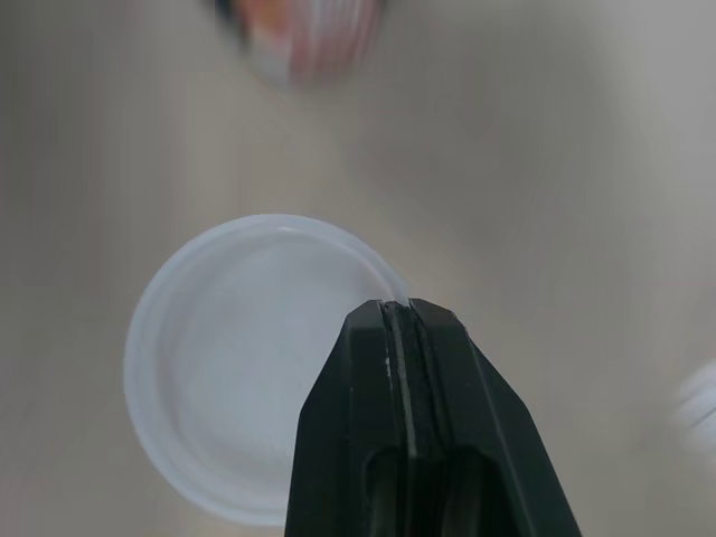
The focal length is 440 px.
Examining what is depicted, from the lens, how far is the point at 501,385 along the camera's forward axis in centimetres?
6.8

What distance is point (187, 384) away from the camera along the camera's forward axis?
0.102 metres

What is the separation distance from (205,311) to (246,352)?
14 mm

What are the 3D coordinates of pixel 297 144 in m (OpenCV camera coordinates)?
(-0.025, -0.049, 0.172)

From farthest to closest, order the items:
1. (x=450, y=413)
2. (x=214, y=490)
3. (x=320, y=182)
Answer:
(x=320, y=182) > (x=214, y=490) > (x=450, y=413)

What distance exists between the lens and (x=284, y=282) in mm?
109

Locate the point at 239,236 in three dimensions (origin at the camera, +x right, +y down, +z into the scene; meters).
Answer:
(-0.029, -0.008, 0.106)

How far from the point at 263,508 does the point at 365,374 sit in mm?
56

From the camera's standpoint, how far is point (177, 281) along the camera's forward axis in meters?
0.104

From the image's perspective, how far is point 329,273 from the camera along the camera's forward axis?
11.0cm

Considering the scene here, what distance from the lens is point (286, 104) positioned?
0.177m

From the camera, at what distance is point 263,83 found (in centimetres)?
17.9

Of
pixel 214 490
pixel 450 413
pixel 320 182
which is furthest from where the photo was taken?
pixel 320 182

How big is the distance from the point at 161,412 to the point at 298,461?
0.181ft

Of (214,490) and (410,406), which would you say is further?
(214,490)

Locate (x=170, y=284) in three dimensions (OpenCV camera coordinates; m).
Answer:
(-0.045, 0.004, 0.103)

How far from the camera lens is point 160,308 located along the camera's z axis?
4.03 inches

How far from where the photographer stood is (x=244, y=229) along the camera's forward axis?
10.6cm

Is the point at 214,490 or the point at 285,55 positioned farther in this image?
the point at 285,55

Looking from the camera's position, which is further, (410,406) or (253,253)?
(253,253)

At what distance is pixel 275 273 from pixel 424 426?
0.203 ft

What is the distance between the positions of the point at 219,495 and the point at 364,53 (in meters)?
0.172
